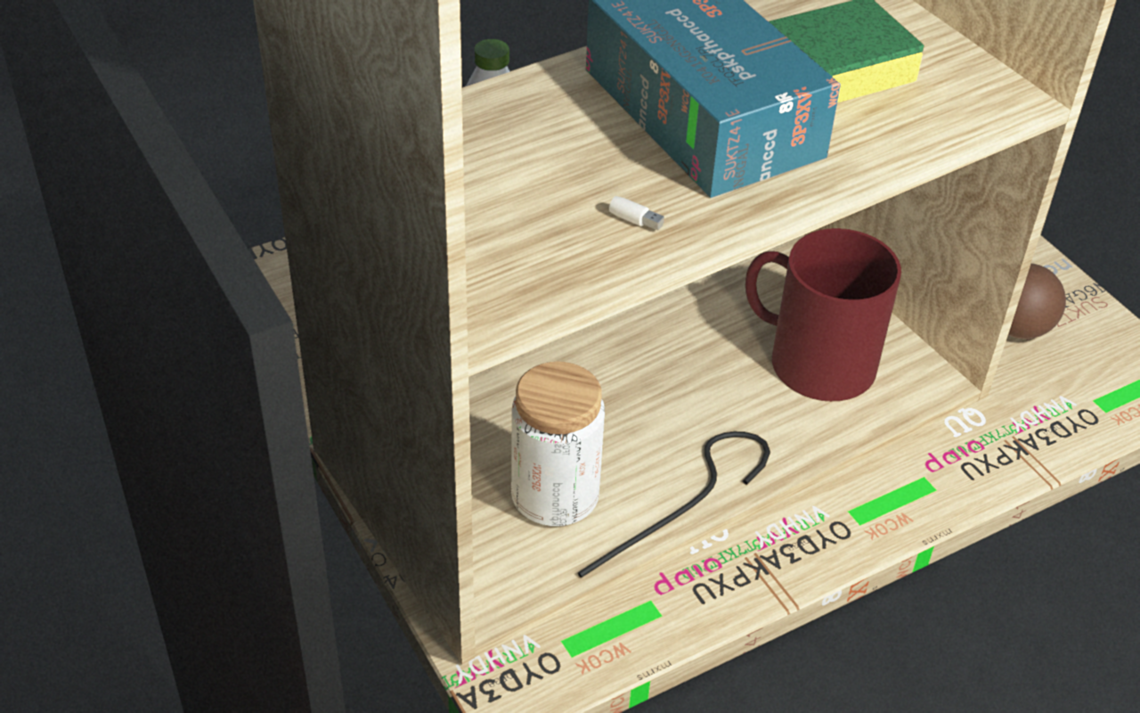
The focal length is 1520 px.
Estimate the distance from the camera to the box near [713, 86]. In m, please.
0.981
Estimate, in the real 3D scene, the distance from the plug near [636, 213] to the box near [713, 86]. In m, please.
0.098
Determine the distance from the spot at pixel [845, 367] to the jar near [557, 443]. In m, please.
0.282
Can you measure the spot at pixel [966, 275] to the spot at pixel [1054, 92]? In m, please.
0.201
How far does the camera sit from the jar near [557, 443]? In m, please.
1.094
Depth reading at the plug near [636, 213]? In m, please.
0.968
Say the depth of the spot at pixel [966, 275]. In m, please.
1.245
Figure out whether the spot at pixel [397, 682] or the spot at pixel [485, 635] is nearer the camera.
spot at pixel [485, 635]
